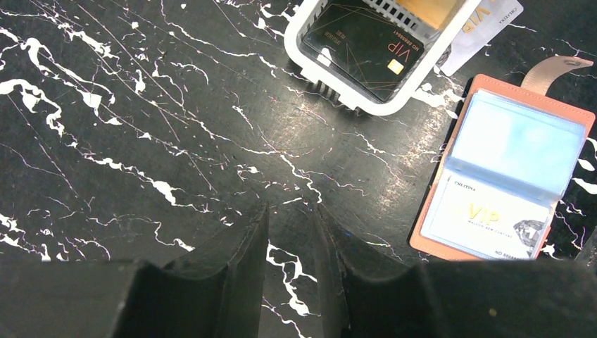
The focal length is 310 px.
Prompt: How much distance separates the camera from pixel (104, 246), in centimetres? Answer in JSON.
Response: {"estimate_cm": 28.6}

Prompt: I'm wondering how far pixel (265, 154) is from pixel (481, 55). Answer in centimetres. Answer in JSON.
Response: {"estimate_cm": 20.7}

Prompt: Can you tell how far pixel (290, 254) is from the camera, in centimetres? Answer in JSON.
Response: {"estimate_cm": 27.6}

